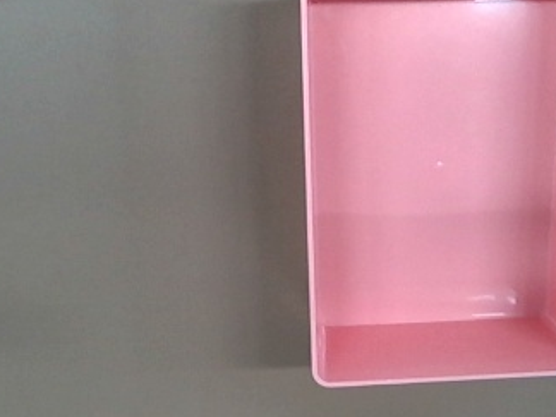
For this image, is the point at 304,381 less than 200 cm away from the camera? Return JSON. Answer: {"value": true}
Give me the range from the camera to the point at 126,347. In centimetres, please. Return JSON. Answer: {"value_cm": 63.3}
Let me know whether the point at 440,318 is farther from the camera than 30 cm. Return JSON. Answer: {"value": true}
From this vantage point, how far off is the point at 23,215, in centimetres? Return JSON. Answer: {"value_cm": 60.4}
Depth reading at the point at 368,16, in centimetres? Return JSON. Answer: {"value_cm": 56.6}
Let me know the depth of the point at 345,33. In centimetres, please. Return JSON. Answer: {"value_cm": 56.9}
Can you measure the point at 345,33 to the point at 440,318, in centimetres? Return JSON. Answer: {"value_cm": 27.9}
